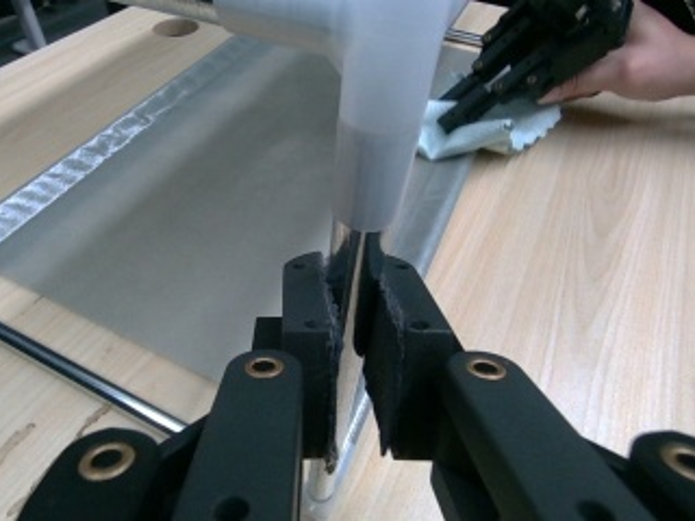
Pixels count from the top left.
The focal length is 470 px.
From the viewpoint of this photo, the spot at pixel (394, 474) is 211mm away.
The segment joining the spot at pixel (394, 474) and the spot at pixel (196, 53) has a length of 426mm.
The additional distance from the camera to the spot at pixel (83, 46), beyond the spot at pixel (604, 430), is 220mm.
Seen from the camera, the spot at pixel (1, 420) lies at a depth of 207mm.
